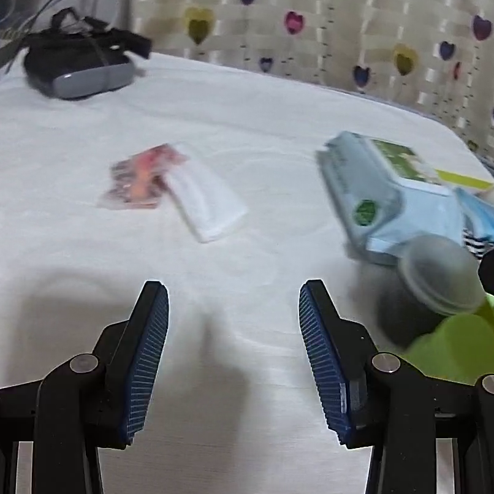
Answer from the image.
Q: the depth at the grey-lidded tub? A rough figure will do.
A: 0.22 metres.
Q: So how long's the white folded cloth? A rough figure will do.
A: 0.07 metres.
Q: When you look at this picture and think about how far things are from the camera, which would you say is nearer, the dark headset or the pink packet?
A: The pink packet.
